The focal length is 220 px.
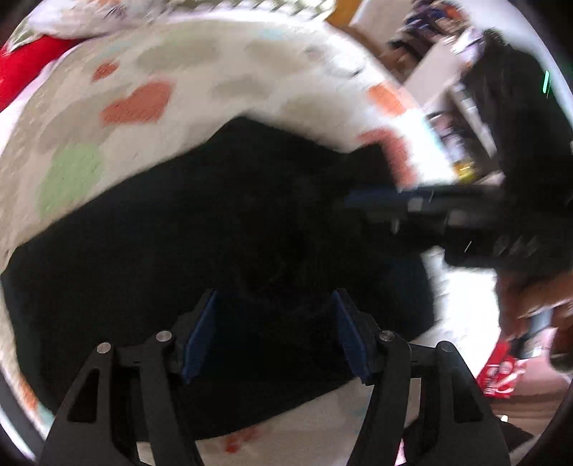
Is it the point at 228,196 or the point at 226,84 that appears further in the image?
the point at 226,84

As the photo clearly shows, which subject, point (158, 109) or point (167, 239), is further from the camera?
point (158, 109)

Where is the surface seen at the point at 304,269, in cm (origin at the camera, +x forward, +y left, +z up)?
(15.8, -2.1, -2.5)

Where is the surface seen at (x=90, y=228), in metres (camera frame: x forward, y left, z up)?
(0.131, 0.149, 0.005)

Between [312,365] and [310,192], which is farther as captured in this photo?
[310,192]

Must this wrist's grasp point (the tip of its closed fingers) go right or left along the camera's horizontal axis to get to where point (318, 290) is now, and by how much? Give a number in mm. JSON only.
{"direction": "right", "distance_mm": 32}

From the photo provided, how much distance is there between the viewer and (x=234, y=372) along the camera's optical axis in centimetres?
13.0

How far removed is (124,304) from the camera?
0.126 metres

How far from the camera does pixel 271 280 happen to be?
0.152 m

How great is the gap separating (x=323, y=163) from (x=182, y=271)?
143 mm

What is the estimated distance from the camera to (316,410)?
13.4cm

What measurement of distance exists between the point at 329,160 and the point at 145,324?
0.199 metres

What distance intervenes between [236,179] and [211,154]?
3.2cm

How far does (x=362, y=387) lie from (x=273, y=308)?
111 millimetres

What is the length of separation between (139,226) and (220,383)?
0.128m

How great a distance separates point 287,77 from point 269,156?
0.158 meters

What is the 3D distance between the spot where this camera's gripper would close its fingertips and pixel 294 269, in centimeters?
3.2

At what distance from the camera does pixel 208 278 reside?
0.473 ft

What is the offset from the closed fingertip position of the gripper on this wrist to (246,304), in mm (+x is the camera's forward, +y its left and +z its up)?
(14, 20, -13)

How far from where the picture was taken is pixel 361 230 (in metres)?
0.169

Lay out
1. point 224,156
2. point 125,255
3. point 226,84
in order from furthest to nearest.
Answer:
point 226,84 → point 224,156 → point 125,255

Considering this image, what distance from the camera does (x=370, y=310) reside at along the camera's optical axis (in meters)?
0.160

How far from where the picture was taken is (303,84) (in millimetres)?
239

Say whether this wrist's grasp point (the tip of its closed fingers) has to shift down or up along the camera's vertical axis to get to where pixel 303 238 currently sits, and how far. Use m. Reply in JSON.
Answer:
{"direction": "up", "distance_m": 0.032}

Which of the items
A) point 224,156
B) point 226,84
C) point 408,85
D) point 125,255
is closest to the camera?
point 125,255

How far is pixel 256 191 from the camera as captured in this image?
165 mm

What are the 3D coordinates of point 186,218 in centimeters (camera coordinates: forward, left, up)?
(15.2, 6.5, 1.2)
